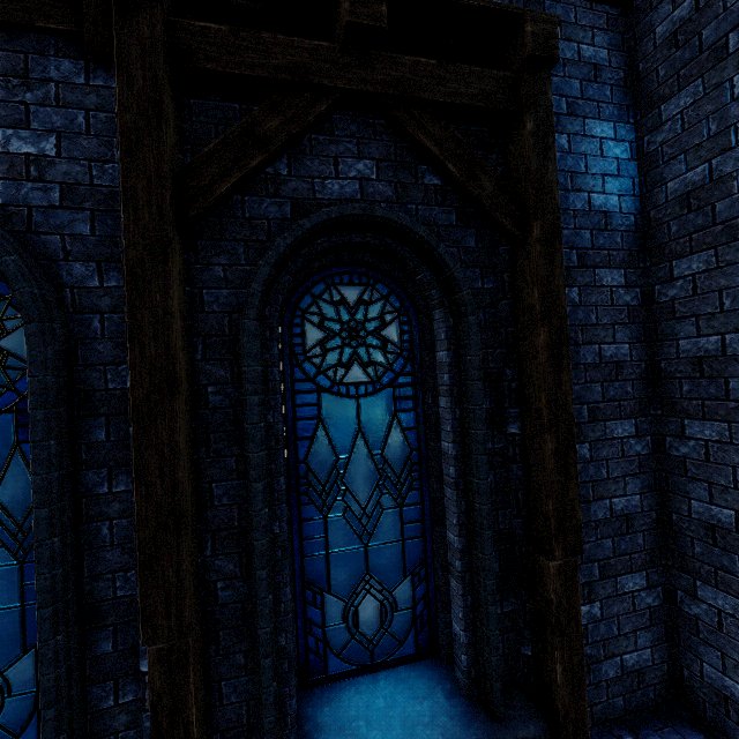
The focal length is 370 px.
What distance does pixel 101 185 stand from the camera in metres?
2.62

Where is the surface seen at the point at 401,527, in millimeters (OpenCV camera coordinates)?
(299, 1485, 3482)

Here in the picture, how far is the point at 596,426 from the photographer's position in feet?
11.7

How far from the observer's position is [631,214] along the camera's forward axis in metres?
3.76

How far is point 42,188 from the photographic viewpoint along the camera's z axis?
2533mm

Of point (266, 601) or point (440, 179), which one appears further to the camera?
point (440, 179)

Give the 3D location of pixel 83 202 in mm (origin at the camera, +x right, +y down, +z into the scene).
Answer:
(-2003, -1169, 2590)

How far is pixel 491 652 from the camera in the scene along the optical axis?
2.94 m

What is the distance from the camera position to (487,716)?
9.76 feet

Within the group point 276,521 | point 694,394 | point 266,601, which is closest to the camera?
point 266,601

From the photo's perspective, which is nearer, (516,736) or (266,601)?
(266,601)

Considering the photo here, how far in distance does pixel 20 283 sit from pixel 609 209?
16.0ft

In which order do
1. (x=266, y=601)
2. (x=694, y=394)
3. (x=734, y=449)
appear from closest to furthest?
(x=266, y=601)
(x=734, y=449)
(x=694, y=394)

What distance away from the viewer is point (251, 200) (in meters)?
2.87

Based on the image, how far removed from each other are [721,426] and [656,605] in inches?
75.7

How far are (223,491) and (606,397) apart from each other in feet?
11.7

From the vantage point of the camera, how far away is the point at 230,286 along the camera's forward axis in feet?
9.21

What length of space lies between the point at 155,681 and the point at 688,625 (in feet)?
15.0

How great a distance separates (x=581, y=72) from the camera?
12.1 ft

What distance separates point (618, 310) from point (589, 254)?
63cm

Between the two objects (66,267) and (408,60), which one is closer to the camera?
(66,267)

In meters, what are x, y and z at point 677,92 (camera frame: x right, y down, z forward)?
(2.84, -2.55, 3.40)

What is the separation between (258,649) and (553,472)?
2521 millimetres
